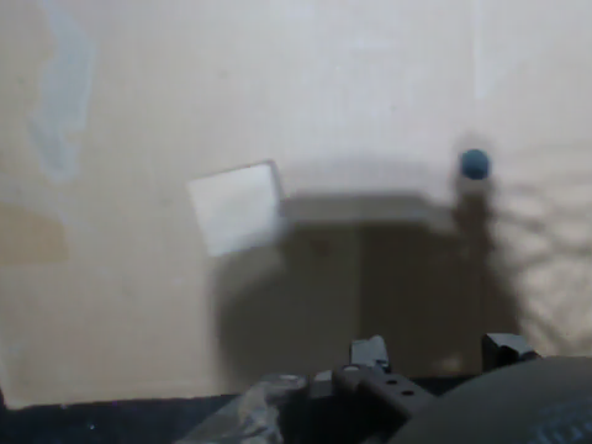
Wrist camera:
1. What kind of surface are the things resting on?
A flat, pale beige surface
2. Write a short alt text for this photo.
A robot gripper hovers over a pale surface with a white square and a small blue round object.
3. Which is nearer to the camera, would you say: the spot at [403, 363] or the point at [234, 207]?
point at [234, 207]
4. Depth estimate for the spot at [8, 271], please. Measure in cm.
40.5
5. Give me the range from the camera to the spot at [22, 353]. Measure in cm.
41.6
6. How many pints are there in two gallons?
There are 16 pints in two gallons.
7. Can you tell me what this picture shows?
It shows a blurry view looking down at a light surface with a whitish square item, a small blue round item, dark shadows and parts of a gripper along the bottom edge.
